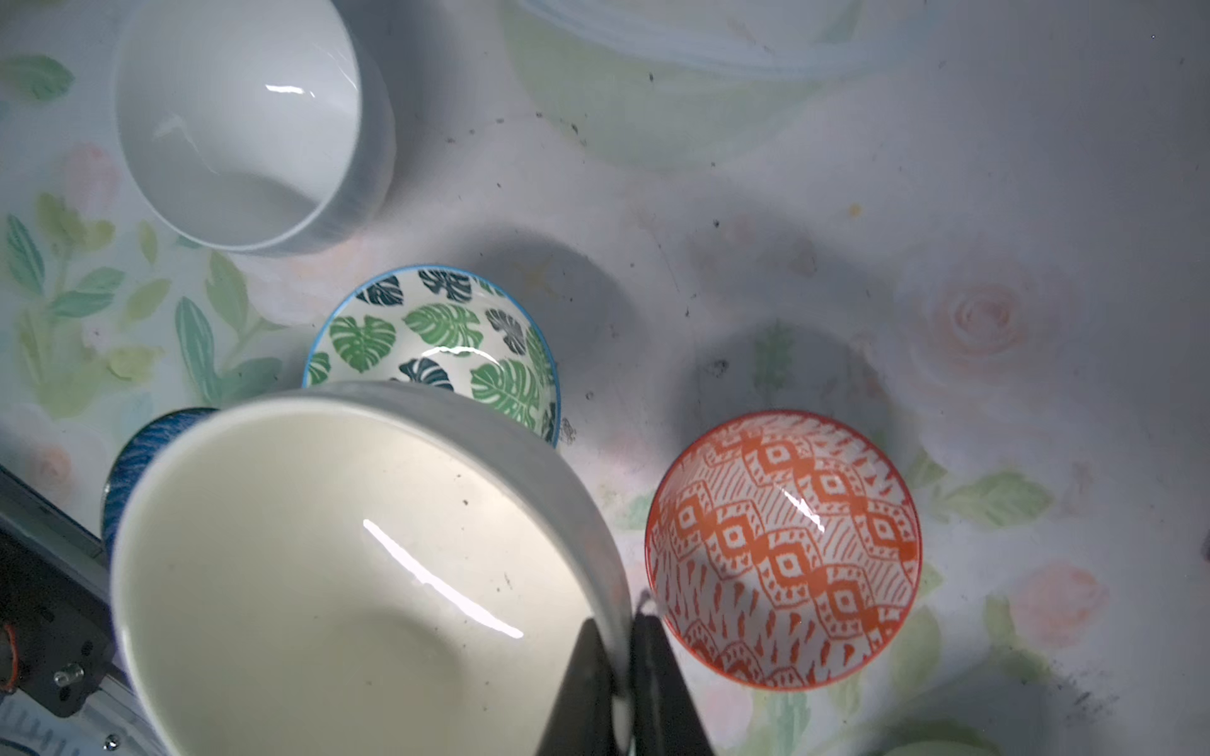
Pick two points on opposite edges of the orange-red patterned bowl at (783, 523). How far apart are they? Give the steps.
Actual size: about 11.5 cm
Opposite edges: (662, 601), (911, 496)
Size in pixels = sqrt((911 - 662)^2 + (601 - 496)^2) = 270 px
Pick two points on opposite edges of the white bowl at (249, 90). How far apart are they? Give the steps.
Actual size: about 12.5 cm
Opposite edges: (117, 126), (393, 126)
Size in pixels = 393 - 117 = 276 px
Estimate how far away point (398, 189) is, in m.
0.247
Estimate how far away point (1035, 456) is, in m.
0.228
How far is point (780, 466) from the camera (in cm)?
22.5
